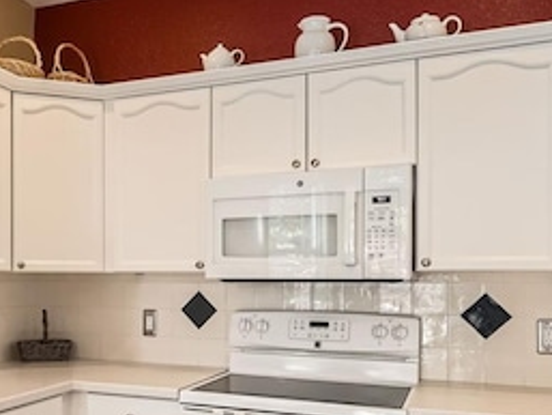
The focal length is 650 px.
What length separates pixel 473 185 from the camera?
2.45 meters

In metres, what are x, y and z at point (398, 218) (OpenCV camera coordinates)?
(0.41, 0.05, 2.44)

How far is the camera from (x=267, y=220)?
2.57 m

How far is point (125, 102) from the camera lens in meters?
2.82

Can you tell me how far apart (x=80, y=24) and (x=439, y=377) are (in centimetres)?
230

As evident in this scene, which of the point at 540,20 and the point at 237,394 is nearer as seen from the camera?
the point at 237,394

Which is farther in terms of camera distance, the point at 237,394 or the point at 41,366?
the point at 41,366

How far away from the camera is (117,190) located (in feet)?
9.17

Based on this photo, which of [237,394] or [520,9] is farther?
[520,9]

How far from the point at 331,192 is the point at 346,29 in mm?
774

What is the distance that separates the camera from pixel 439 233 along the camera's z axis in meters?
2.46

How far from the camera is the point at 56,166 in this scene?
2.70 metres

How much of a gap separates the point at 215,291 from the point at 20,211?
3.04 ft

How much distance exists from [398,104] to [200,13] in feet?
3.49

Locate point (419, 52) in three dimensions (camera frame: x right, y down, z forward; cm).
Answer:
(48, -53, 253)

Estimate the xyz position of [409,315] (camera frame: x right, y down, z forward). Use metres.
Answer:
(0.50, 0.43, 2.67)

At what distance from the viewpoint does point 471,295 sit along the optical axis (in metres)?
2.66

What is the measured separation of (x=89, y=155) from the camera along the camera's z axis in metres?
2.79

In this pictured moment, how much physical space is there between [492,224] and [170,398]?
1.28 meters

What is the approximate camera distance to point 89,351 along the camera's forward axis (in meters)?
3.03

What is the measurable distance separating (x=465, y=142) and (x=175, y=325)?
4.64ft
